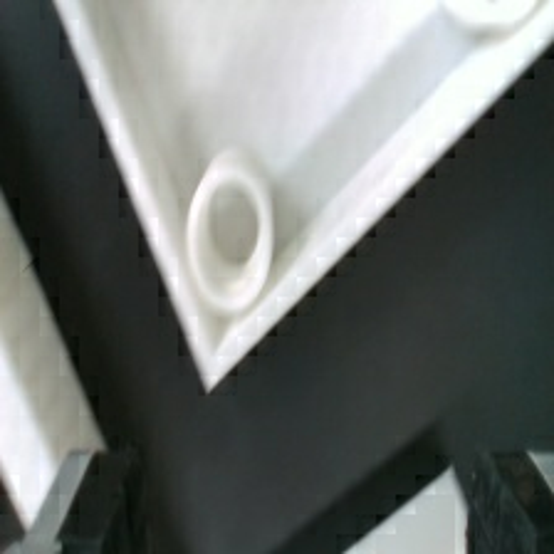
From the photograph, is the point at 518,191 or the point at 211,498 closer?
the point at 518,191

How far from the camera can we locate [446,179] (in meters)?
0.177

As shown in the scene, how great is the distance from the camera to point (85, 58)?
0.138 meters

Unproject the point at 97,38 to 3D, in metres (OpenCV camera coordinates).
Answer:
(-0.066, -0.048, 0.142)

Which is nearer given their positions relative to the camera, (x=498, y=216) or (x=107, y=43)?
(x=107, y=43)

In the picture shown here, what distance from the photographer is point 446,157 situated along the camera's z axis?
6.90 inches

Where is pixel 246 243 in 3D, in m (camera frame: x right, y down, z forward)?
(-0.016, -0.007, 0.174)

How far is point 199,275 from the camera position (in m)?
0.150

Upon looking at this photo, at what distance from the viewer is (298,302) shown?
18.5 centimetres

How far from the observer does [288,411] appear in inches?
7.67

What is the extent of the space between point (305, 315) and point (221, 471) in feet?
0.208

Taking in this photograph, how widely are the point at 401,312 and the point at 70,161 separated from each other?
0.510 feet

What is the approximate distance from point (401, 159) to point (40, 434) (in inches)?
6.14

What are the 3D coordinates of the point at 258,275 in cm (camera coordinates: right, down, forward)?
(-0.9, 0.1, 15.1)

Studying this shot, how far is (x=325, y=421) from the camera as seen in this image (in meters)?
0.197

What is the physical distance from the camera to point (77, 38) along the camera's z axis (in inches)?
5.38

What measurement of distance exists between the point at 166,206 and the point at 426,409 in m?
0.137

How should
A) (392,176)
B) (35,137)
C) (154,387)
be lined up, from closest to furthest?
1. (392,176)
2. (35,137)
3. (154,387)

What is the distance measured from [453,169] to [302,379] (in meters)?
0.089

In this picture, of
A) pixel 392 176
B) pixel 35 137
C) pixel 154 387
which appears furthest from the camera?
pixel 154 387

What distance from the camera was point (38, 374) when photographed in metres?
0.167

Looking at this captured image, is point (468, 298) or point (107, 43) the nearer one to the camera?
point (107, 43)

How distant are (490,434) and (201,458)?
148 mm
